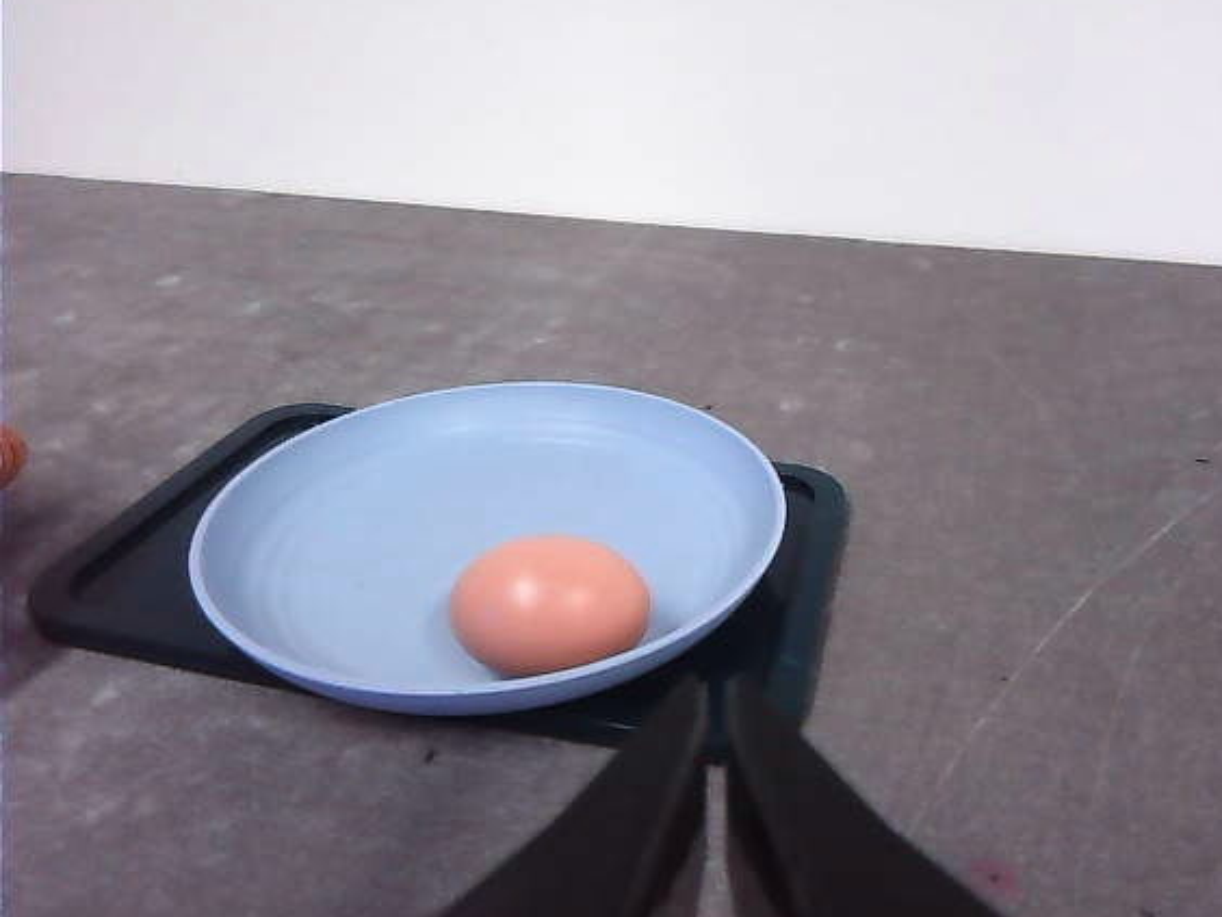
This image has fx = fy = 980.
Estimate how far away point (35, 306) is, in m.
0.579
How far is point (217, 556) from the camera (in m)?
0.321
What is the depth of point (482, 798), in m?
0.272
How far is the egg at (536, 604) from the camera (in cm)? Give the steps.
Actual size ~ 5.7 cm
Edges: (454, 623), (642, 580)
Size in the image = sqrt((642 - 454)**2 + (623 - 580)**2) = 193 px
Depth = focal length * actual size / size in the image = 980 * 5.7 / 193 = 28.9 cm
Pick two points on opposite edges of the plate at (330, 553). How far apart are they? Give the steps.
Actual size ~ 18.8 cm
Edges: (191, 575), (783, 522)
Size in the image = sqrt((783 - 191)**2 + (575 - 522)**2) = 594 px
